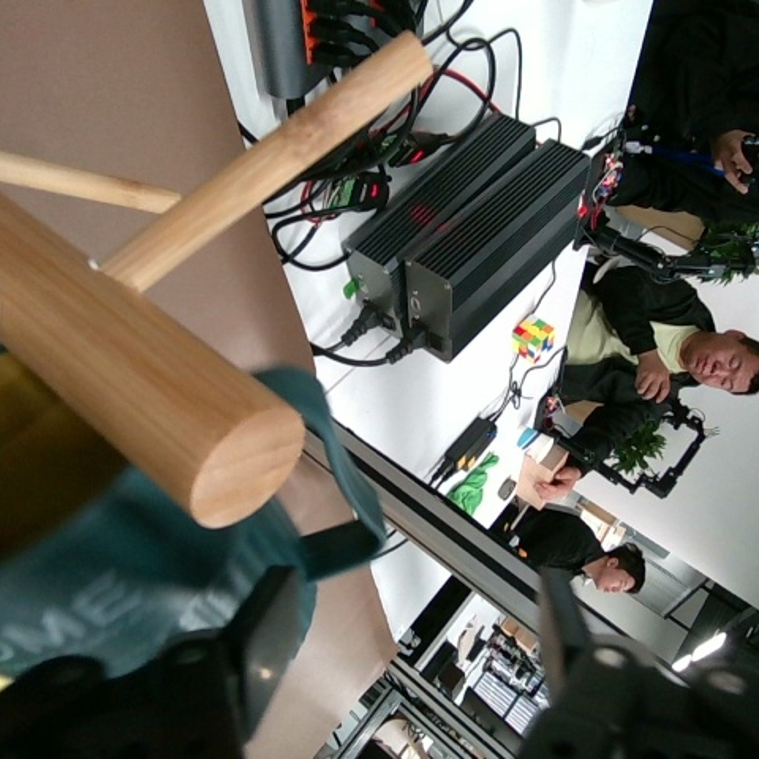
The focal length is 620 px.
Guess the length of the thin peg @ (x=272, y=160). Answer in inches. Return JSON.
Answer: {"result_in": 3.0}
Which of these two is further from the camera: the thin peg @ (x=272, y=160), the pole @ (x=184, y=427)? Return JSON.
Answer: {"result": "thin peg"}
